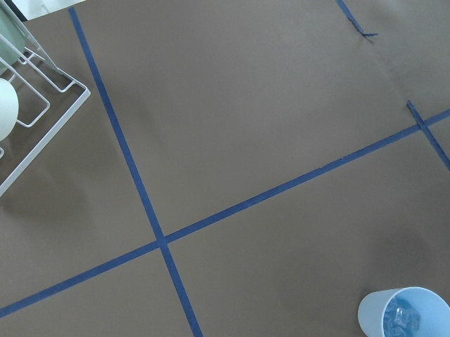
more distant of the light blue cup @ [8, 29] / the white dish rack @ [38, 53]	the white dish rack
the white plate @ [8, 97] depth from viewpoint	0.353m
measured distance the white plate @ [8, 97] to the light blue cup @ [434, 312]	0.509m
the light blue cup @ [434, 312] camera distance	0.342m
